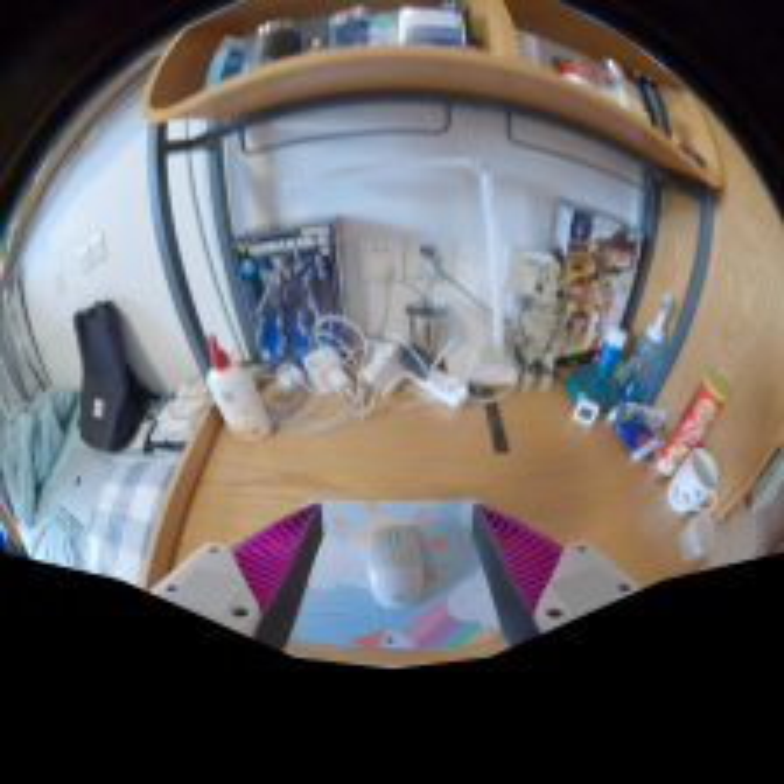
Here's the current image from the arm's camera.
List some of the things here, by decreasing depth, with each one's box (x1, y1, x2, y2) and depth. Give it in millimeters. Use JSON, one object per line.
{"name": "white power adapter", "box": [304, 346, 354, 399], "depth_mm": 552}
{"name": "white power adapter", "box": [360, 340, 410, 396], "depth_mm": 517}
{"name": "robot figure", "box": [518, 262, 567, 392], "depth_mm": 508}
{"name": "robot figure", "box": [256, 252, 329, 364], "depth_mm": 500}
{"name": "model kit box", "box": [234, 220, 343, 368], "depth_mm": 494}
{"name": "clear blue bottle", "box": [616, 294, 672, 406], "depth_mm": 446}
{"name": "blue snack package", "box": [612, 410, 662, 462], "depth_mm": 433}
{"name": "model kit box", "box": [553, 203, 640, 360], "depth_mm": 431}
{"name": "white bottle", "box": [206, 336, 273, 441], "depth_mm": 418}
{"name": "white computer mouse", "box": [368, 525, 424, 609], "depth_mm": 319}
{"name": "blue mouse pad", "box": [290, 500, 500, 648], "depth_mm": 295}

